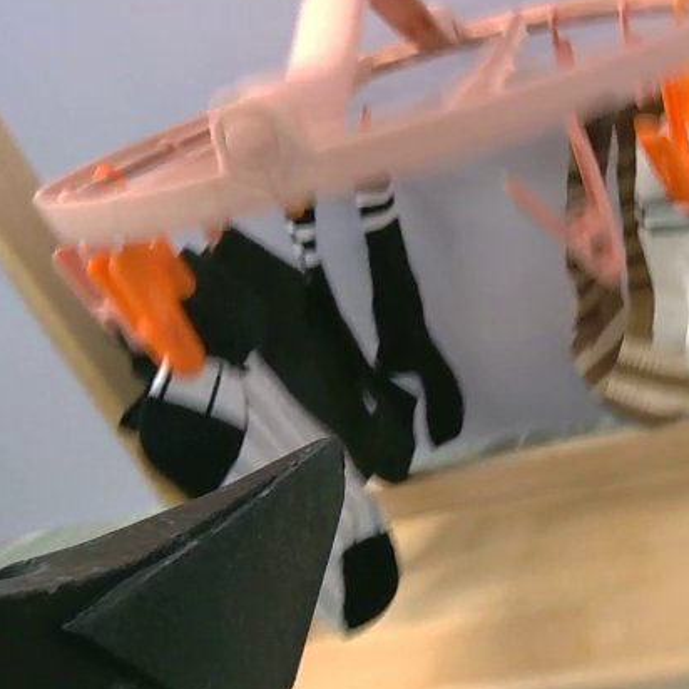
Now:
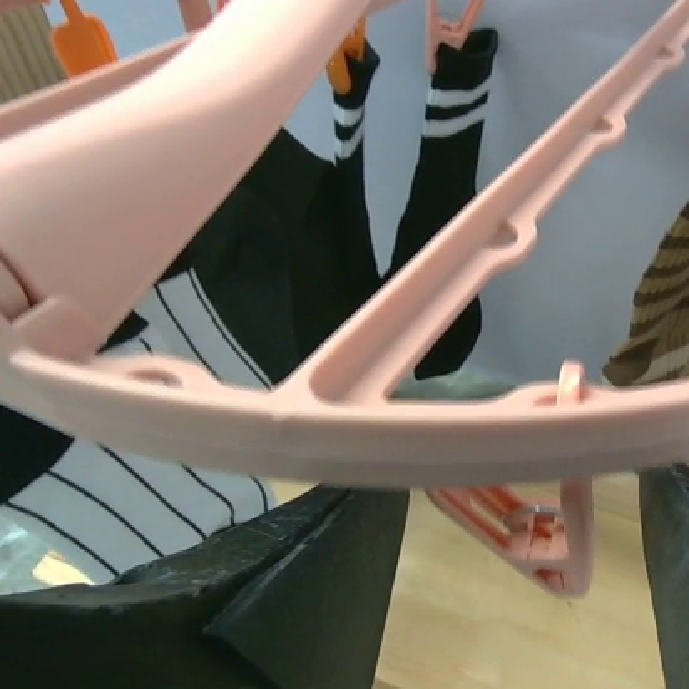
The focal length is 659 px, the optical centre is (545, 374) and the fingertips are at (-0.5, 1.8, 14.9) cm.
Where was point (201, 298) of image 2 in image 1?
[271, 376]
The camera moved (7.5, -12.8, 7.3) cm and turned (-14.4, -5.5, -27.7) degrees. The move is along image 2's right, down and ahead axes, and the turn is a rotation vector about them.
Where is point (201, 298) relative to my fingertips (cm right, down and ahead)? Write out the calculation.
In image 1: (271, 376)
Lens distortion: small
Corrected for the turn = (271, 376) rotated by (14.4, 5.5, 27.7) degrees = (399, 98)
Shift in y = 98 - 298 = -200 px
Pixels from centre = 98 - 374 = -276 px
Depth = (focal length × move down - pixels from centre × move ahead) / shift = (659 × (-12.8) - (-276) × 7.3) / (-200) = (-8435.2 - (-2014.8)) / (-200) = -6420.4 / (-200) = 32.1 cm
Right of the camera = (x - centre x) × depth / focal length = (201 - 545) × 32.1 / 659 = -16.8 cm
Down from the camera = (y - centre y) × depth / focal length = (298 - 374) × 32.1 / 659 = -3.7 cm
From the fingertips = (right, down, depth) - fingertips = (-16.8, -3.7, 32.1) - (-0.5, 1.8, 14.9) = (-16.3, -5.5, 17.2) cm
Between the fingers? no
